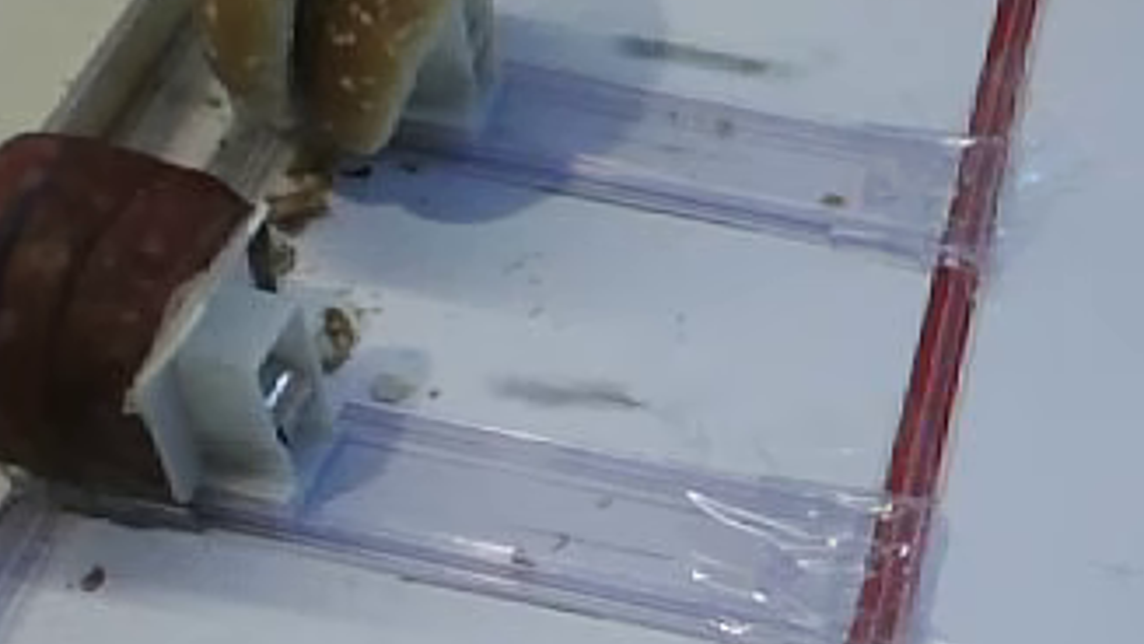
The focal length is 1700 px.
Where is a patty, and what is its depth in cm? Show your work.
Location: (61, 306)
Edges: (21, 471), (128, 149)
Span in the image = sqrt((128 - 21)^2 + (471 - 149)^2) = 339 px
Actual span ≈ 6.2 cm
Distance = focal length * actual span / span in the image = 1700 * 6.2 / 339 = 31.1 cm
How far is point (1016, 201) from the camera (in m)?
0.401
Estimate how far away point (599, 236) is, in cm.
38.8
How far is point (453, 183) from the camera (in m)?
0.394
